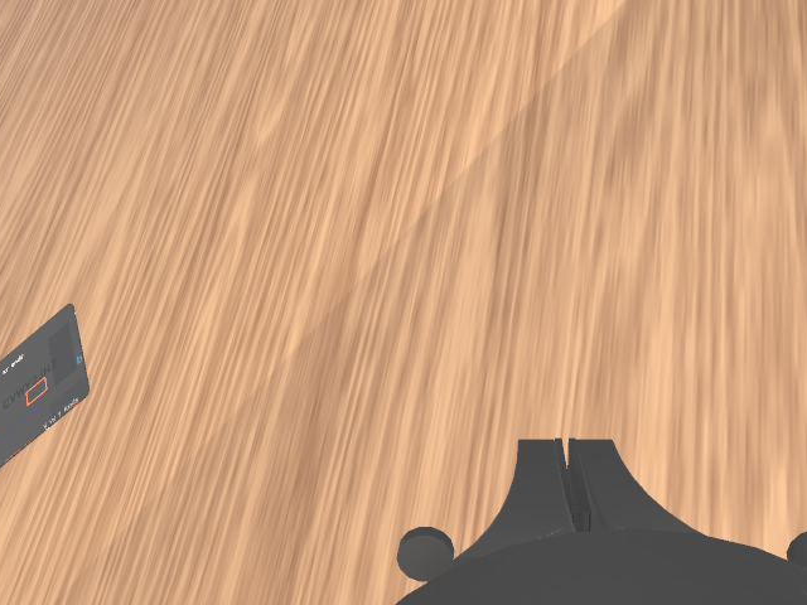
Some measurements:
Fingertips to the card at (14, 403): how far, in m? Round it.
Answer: 0.28 m from the fingertips.
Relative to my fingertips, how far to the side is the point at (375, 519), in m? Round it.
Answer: Estimate: 0.05 m to the left.
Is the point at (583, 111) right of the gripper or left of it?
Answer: For the point at (583, 111), it's right.
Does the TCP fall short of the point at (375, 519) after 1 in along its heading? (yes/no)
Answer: Yes.
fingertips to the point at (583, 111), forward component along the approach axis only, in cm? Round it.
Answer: Close to 13 cm.
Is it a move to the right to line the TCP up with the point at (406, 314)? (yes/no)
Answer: No.
